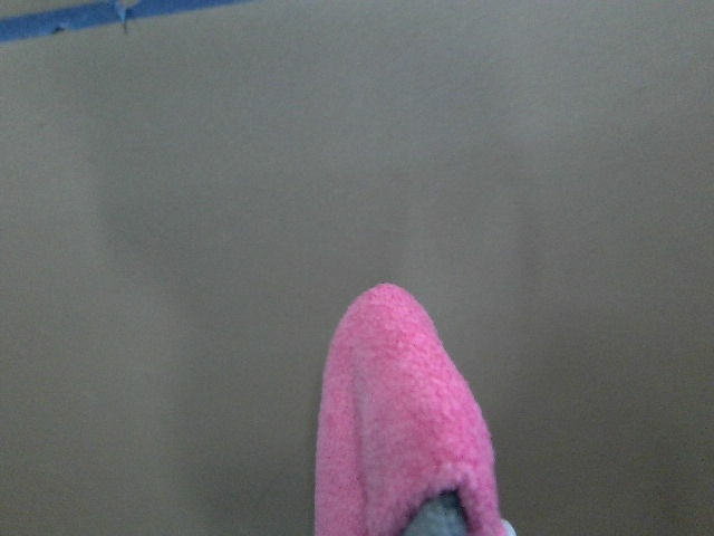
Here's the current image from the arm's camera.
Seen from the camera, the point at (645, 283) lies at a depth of 23.6 centimetres.
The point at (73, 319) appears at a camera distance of 24.9 centimetres.
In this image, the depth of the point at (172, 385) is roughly 25.2 centimetres.
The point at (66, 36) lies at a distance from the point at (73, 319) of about 13.0 centimetres.
